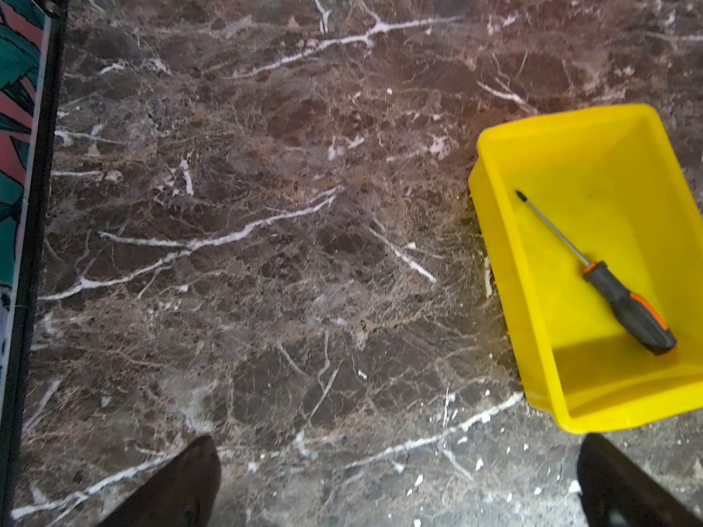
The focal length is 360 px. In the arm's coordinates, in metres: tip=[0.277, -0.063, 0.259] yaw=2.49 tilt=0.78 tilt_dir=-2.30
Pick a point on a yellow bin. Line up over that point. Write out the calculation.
Yellow bin: pixel (592, 164)
Going straight down, the gripper lands at: (373, 398)
Error right in the picture ~ 0.239 m
Error up in the picture ~ 0.224 m
Picture right, in the arm's axes = (cos(yaw), sin(yaw)) = (cos(2.49), sin(2.49)) = (-0.795, 0.606)
Picture up, in the arm's axes = (-sin(yaw), cos(yaw)) = (-0.606, -0.795)
Move = error right * picture right + error up * picture up = 0.239 * (-0.795, 0.606) + 0.224 * (-0.606, -0.795) = (-0.326, -0.033) m
Goal = tip + move = (0.277, -0.063) + (-0.326, -0.033) = (-0.049, -0.096) m
Length of the move = sqrt((-0.326)**2 + (-0.033)**2) = 0.328 m
Lined up already (within 0.02 m)? 0.328 >= 0.02, so no
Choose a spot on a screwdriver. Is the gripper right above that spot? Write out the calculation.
Screwdriver: pixel (635, 314)
Going straight down, the gripper lands at: (373, 398)
Error right in the picture ~ 0.238 m
Error up in the picture ~ 0.066 m
Picture right, in the arm's axes = (cos(yaw), sin(yaw)) = (cos(2.49), sin(2.49)) = (-0.795, 0.606)
Picture up, in the arm's axes = (-sin(yaw), cos(yaw)) = (-0.606, -0.795)
Move = error right * picture right + error up * picture up = 0.238 * (-0.795, 0.606) + 0.066 * (-0.606, -0.795) = (-0.229, 0.092) m
Goal = tip + move = (0.277, -0.063) + (-0.229, 0.092) = (0.048, 0.029) m
Length of the move = sqrt((-0.229)**2 + 0.092**2) = 0.247 m
Lined up (within 0.02 m)? 0.247 >= 0.02, so no
